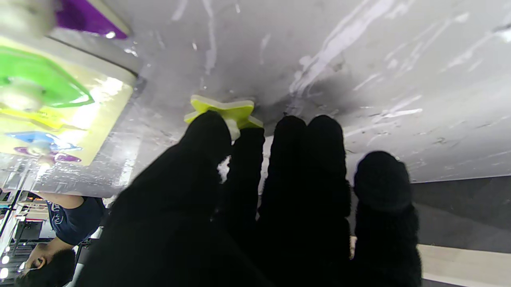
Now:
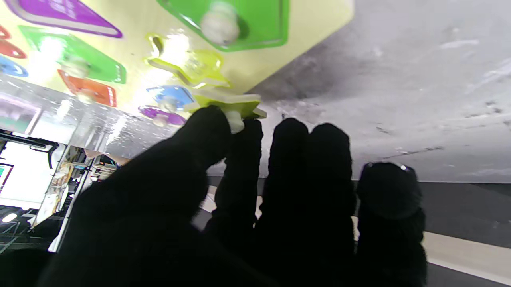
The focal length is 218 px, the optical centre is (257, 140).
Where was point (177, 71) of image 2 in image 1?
[31, 120]
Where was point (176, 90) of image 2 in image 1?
[44, 135]
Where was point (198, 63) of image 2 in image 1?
[45, 113]
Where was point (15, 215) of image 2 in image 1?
out of view
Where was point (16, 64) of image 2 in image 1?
out of view
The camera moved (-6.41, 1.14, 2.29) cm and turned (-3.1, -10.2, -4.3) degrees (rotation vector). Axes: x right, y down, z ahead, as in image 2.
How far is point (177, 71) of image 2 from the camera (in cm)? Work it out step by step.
Same point in image 1: (31, 120)
Lens distortion: small
With the camera's turn undone = (31, 120) rotated by (3.1, 10.2, 4.3) degrees = (100, 98)
Disparity in x = 100 − 177 = -77 px
Pixels from centre = 100 − 257 = -157 px
Depth = (focal length × move right − pixels from centre × move ahead) ÷ disparity = (218 × (-6.41) − (-157) × 2.29) ÷ (-77) = (-1397.38 − (-359.53)) ÷ (-77) = -1037.85 ÷ (-77) = 13.5 cm
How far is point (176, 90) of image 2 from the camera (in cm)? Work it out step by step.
Same point in image 1: (44, 135)
Lens distortion: small
With the camera's turn undone = (44, 135) rotated by (3.1, 10.2, 4.3) degrees = (110, 112)
Disparity in x = 110 − 176 = -66 px
Pixels from centre = 110 − 257 = -147 px
Depth = (focal length × move right − pixels from centre × move ahead) ÷ disparity = (218 × (-6.41) − (-147) × 2.29) ÷ (-66) = (-1397.38 − (-336.63)) ÷ (-66) = -1060.75 ÷ (-66) = 16.1 cm
